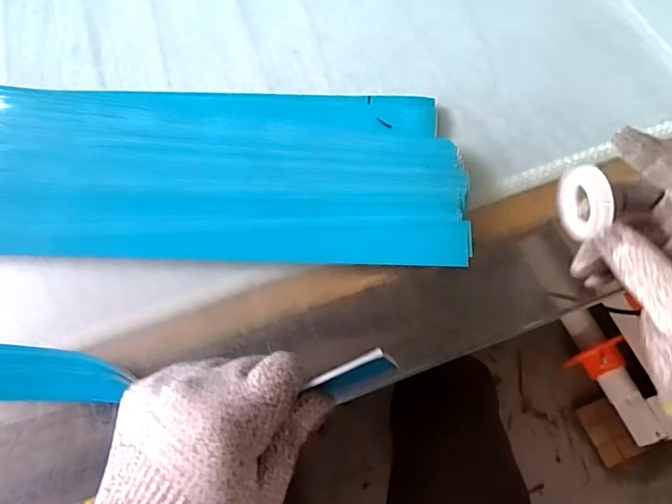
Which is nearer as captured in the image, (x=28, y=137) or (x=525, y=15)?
(x=28, y=137)

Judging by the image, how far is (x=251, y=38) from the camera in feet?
1.50

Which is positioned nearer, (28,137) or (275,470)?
(275,470)

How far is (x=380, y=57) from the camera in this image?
0.44m

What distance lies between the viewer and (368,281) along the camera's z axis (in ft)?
1.13

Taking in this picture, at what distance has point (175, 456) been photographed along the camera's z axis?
8.28 inches

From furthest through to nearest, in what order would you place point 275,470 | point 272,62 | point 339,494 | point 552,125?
point 339,494 > point 272,62 > point 552,125 > point 275,470

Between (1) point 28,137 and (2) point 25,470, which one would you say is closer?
(2) point 25,470

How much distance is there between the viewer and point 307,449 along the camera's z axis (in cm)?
103.0

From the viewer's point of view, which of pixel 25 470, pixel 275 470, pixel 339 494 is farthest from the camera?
pixel 339 494

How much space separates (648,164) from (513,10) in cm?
26.1

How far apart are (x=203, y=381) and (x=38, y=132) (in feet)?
0.94

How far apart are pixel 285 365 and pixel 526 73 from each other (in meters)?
0.33

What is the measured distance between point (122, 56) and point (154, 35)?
0.04m

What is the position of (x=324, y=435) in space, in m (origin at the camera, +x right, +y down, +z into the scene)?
(-0.022, 0.380, 1.038)

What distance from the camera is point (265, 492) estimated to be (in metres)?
0.22

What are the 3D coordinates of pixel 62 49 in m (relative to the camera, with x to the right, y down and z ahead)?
(-0.248, -0.184, 0.463)

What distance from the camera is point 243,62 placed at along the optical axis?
446 millimetres

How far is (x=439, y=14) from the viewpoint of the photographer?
45.4cm

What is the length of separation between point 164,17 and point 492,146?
0.33 metres

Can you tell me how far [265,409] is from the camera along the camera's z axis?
219 mm

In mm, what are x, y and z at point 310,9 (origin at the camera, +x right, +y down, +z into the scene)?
(-23, -227, 471)

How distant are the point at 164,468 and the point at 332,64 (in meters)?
0.35
